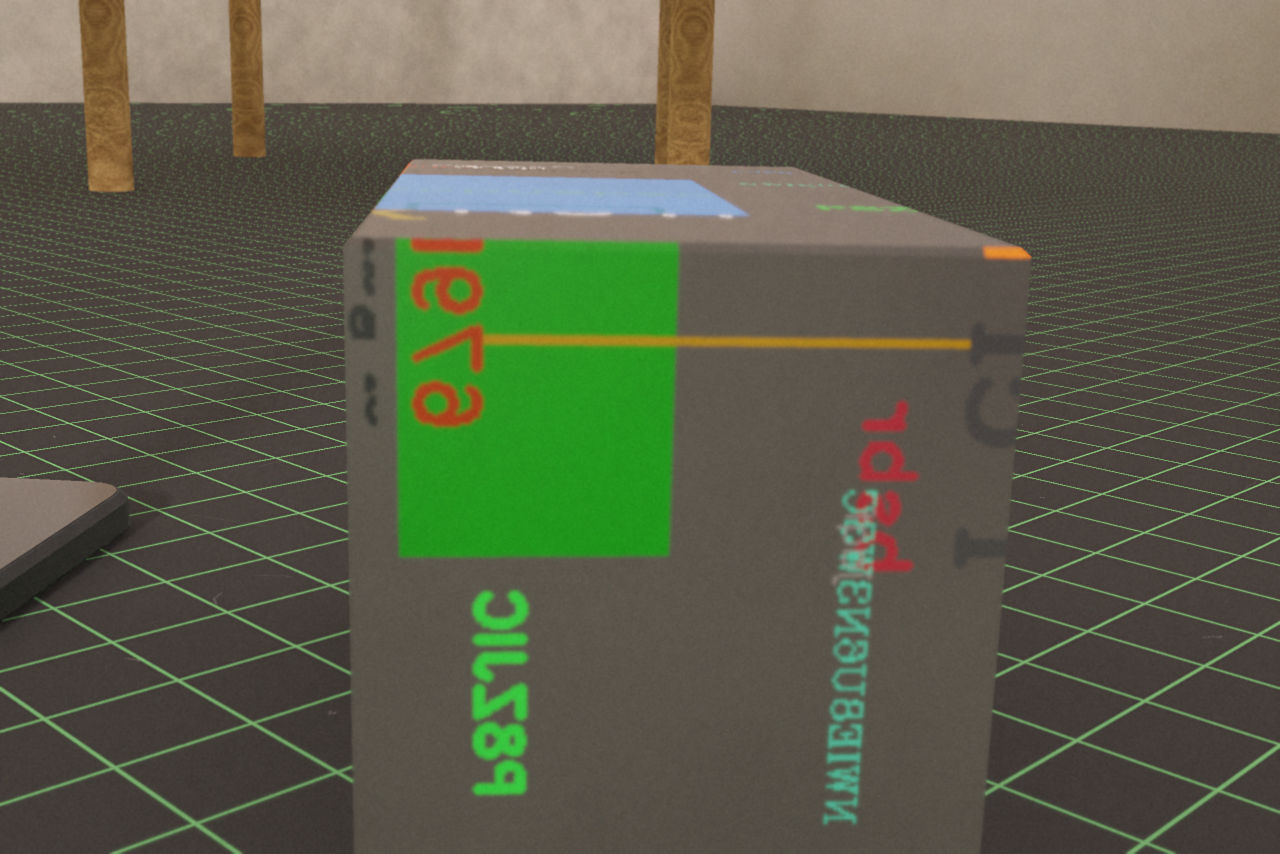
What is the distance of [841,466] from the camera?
145 mm

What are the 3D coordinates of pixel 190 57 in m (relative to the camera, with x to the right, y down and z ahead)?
(-0.813, -0.668, 2.756)

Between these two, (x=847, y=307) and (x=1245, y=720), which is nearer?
(x=847, y=307)

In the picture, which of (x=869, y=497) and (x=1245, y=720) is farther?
(x=1245, y=720)

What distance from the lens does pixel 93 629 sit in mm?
243

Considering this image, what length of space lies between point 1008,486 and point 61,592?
0.576 ft

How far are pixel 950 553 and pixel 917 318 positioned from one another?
0.024 meters

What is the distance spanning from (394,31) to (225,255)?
8.167 feet

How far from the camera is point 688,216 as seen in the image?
0.164m

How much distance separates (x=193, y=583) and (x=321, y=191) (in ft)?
2.644

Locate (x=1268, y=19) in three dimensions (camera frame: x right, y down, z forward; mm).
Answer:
(1120, -726, 2714)

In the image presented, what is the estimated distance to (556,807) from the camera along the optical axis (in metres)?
0.151

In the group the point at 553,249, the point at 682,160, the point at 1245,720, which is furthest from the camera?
the point at 682,160

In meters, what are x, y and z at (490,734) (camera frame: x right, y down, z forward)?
(-0.015, 0.030, 0.148)

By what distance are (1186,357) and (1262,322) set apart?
98 millimetres

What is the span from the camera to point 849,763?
0.501 feet

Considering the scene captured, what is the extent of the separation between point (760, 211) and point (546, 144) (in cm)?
156.4

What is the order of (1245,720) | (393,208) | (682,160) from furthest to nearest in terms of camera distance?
1. (682,160)
2. (1245,720)
3. (393,208)

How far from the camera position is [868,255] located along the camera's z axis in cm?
14.1

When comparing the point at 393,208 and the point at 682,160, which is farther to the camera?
the point at 682,160

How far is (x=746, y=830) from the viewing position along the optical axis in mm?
153

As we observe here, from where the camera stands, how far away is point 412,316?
0.453 ft

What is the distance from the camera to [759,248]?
140mm
